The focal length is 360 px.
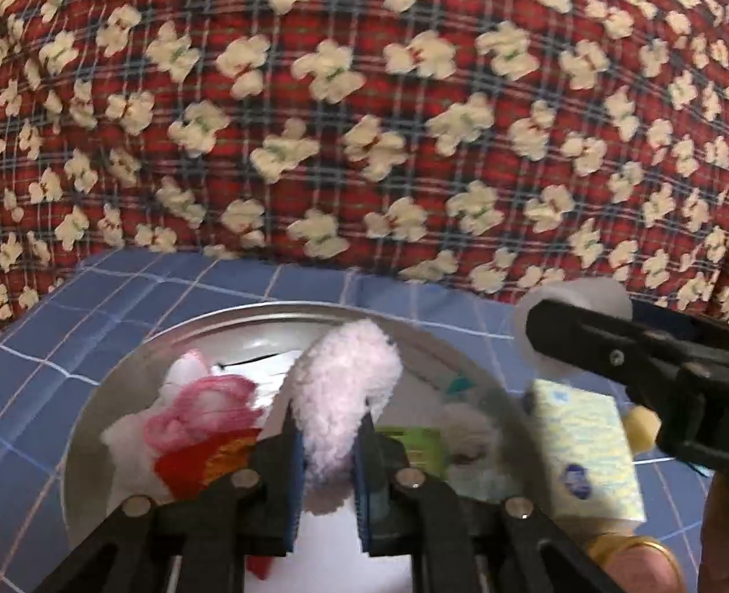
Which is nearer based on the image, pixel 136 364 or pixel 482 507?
pixel 482 507

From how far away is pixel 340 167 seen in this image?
0.391 m

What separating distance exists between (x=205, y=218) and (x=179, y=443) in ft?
1.151

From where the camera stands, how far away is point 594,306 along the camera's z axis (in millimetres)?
109

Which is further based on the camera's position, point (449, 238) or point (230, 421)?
point (449, 238)

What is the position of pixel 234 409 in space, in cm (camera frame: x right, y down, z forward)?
(-7.9, 6.9, 19.8)

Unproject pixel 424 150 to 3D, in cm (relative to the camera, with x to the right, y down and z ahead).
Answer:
(7.1, -16.8, 38.1)

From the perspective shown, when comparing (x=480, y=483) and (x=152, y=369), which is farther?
(x=152, y=369)

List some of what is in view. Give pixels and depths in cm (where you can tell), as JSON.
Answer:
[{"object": "fluffy pink puff", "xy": [344, 382], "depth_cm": 10.7}, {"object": "yellow tissue pack", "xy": [588, 452], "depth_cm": 19.4}, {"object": "yellow sponge", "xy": [640, 429]}, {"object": "round metal bowl", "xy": [107, 411], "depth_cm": 15.5}, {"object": "green packet", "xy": [414, 440], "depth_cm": 21.4}, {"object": "red floral plaid blanket", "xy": [339, 98], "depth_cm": 34.4}]

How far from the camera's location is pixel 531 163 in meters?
0.389

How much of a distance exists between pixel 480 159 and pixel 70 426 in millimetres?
489

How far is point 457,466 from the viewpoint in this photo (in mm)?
181

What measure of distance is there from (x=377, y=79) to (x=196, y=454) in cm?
38.0

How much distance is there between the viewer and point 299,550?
0.520 ft

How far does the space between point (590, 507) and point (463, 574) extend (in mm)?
187

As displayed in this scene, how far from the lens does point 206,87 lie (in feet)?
1.075

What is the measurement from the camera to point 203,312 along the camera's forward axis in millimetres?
348

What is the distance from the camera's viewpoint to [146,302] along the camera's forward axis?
34.1 centimetres
